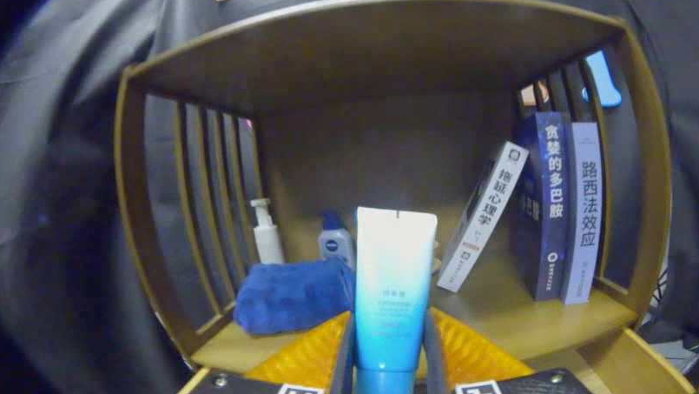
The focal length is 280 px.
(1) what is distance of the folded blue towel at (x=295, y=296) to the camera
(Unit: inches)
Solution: 13.1 inches
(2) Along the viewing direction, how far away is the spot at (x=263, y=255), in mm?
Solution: 493 millimetres
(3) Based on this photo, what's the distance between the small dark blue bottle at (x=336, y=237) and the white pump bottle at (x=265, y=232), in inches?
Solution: 5.0 inches
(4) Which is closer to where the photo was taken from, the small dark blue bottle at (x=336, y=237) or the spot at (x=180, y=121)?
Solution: the spot at (x=180, y=121)
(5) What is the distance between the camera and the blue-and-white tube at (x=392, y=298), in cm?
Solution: 11.4 centimetres
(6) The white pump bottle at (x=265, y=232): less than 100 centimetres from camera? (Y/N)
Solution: Y
